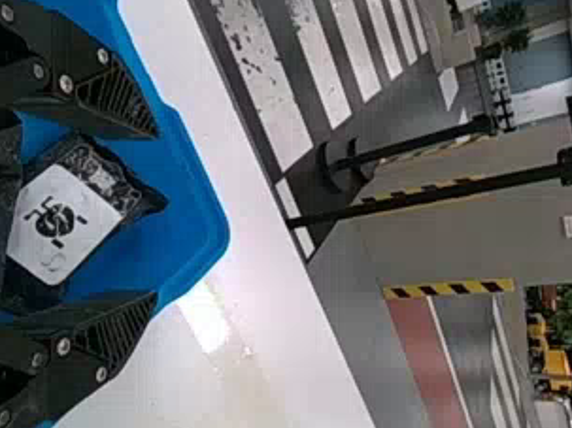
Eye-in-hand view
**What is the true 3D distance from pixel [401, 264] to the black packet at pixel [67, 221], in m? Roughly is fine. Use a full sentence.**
The actual distance between pixel [401, 264] and the black packet at pixel [67, 221] is close to 2.5 meters.

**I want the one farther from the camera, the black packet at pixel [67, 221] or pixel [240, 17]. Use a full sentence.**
Of the two, the black packet at pixel [67, 221] and pixel [240, 17], the farther is pixel [240, 17].

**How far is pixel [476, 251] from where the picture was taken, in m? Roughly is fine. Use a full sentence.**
In this image, the depth of pixel [476, 251] is roughly 2.3 meters.

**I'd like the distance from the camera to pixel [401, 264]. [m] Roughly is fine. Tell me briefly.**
Measured from the camera, pixel [401, 264] is 2.6 meters away.

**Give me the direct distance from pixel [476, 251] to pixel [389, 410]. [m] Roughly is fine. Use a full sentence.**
A string stretched from pixel [476, 251] to pixel [389, 410] would measure 1.2 meters.

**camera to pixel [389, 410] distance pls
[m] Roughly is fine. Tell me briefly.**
The camera sees pixel [389, 410] at a depth of 2.6 meters.

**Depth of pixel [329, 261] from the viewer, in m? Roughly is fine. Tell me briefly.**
The depth at pixel [329, 261] is 2.2 meters.

